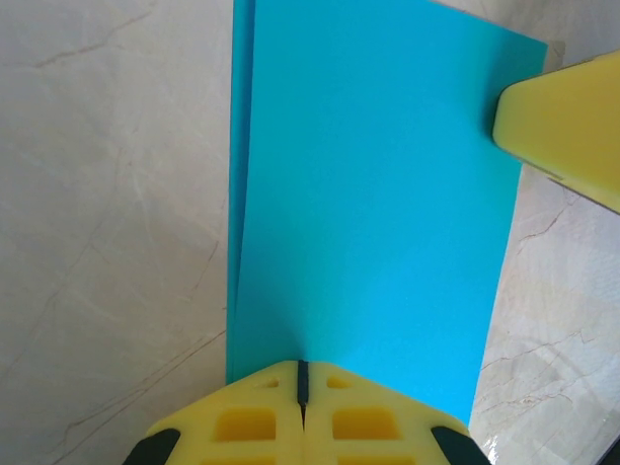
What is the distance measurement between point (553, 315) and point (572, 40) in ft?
0.37

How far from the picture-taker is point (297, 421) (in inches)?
2.54

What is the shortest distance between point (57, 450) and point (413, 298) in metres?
0.09

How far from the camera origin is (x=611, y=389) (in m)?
0.28

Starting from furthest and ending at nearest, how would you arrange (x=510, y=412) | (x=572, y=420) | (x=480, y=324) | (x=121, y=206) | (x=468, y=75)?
(x=572, y=420) > (x=510, y=412) > (x=480, y=324) > (x=468, y=75) > (x=121, y=206)

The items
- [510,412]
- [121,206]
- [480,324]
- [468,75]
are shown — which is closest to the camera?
[121,206]

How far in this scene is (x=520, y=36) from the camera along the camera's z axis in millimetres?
105

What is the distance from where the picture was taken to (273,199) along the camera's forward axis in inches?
2.99

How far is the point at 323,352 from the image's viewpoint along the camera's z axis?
95 mm

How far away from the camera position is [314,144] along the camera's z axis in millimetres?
78

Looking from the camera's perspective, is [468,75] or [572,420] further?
[572,420]

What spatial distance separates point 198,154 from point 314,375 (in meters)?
0.05

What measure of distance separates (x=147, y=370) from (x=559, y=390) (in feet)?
0.73

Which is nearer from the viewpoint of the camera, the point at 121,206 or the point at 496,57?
the point at 121,206

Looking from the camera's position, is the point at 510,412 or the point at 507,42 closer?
the point at 507,42

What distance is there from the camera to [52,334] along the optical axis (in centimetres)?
6.0

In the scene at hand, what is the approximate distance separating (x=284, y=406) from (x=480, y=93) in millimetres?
88

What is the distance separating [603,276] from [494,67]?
155 mm

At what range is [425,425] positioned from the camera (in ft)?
0.21

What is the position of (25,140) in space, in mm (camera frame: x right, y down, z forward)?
(-38, -12, 52)

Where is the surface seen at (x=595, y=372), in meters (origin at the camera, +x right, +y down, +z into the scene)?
(0.173, 0.085, 0.243)

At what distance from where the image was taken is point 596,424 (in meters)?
0.28

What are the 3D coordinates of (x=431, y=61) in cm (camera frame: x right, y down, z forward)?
(2.7, -3.8, 8.9)
